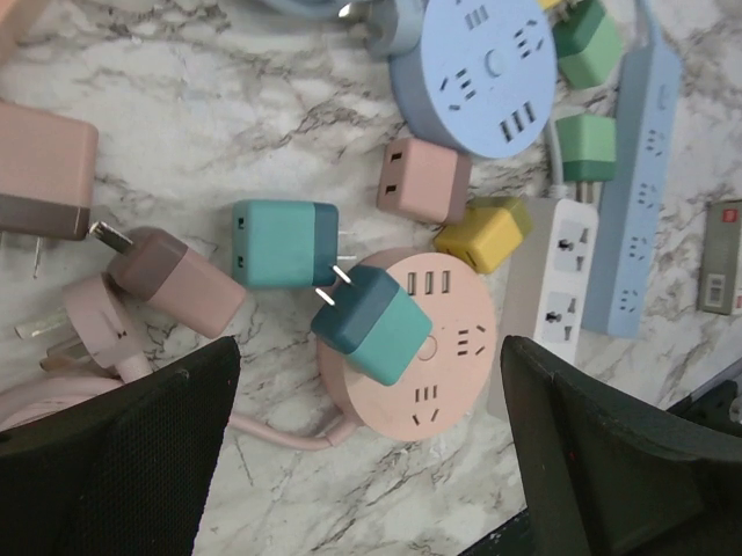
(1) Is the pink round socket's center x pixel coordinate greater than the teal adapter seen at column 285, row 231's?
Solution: yes
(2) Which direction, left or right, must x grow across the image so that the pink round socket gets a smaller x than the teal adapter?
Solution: left
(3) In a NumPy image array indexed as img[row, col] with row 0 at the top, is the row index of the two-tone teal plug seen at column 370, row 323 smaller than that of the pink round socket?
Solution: yes
